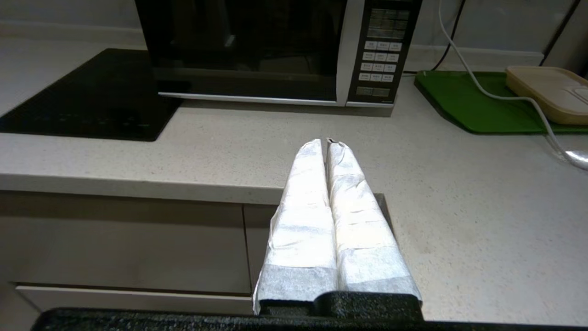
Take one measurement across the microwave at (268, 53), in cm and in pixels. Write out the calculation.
Real size ≈ 47.6 cm
Edges: (149, 53), (407, 53)
Size in the image = 407 − 149 = 258 px
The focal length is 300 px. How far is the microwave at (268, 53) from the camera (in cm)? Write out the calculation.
Distance = focal length × real size ÷ size in the image = 300 × 47.6 ÷ 258 = 55.3 cm
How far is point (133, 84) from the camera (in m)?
0.680
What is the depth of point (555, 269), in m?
0.375
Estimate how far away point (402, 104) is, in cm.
69.0
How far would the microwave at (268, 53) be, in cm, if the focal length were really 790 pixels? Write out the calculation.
Distance = focal length × real size ÷ size in the image = 790 × 47.6 ÷ 258 = 145.8 cm
